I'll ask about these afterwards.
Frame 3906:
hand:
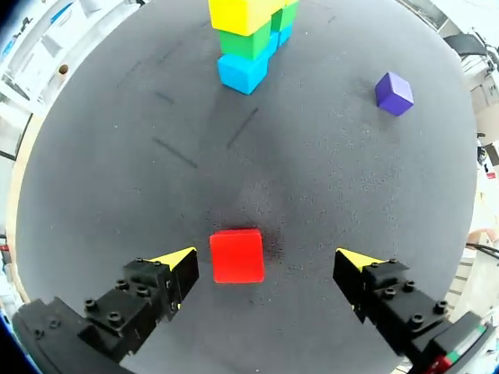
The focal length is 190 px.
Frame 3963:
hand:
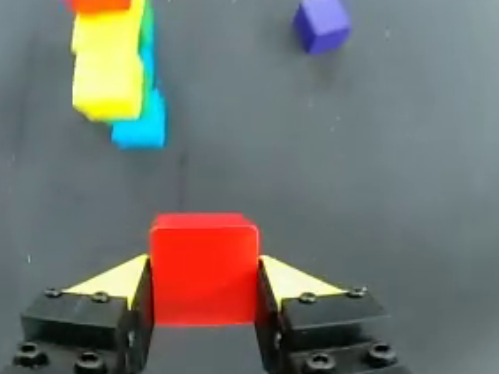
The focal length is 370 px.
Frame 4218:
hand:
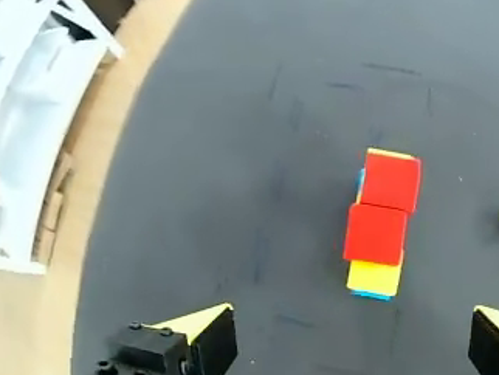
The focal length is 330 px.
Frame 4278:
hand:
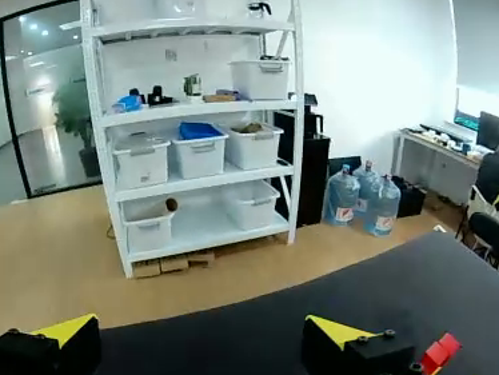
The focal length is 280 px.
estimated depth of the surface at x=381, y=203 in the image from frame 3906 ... 5 in.
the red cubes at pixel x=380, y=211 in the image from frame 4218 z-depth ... 6 in.
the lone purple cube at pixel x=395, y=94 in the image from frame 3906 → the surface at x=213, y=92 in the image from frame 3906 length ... 7 in.
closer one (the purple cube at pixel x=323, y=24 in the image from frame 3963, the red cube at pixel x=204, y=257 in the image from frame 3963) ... The red cube.
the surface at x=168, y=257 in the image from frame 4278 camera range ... 65 in.
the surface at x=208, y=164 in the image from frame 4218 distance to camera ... 13 in.
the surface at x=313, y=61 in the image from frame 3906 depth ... 6 in.
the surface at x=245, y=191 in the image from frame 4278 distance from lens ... 74 in.
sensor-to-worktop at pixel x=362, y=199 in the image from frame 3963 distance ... 10 in.
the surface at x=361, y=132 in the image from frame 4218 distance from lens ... 12 in.
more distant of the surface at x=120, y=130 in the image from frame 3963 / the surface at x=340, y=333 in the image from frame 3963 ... The surface at x=120, y=130 in the image from frame 3963.
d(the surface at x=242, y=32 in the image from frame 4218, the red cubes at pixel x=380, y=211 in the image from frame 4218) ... 12 in.
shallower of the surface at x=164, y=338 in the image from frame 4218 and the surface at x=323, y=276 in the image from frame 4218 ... The surface at x=164, y=338 in the image from frame 4218.
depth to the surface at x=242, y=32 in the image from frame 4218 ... 15 in.
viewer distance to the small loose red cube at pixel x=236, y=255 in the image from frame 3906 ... 4 in.
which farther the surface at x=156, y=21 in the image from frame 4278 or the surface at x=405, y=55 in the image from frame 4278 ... The surface at x=405, y=55 in the image from frame 4278.
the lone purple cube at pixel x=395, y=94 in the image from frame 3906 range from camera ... 5 in.
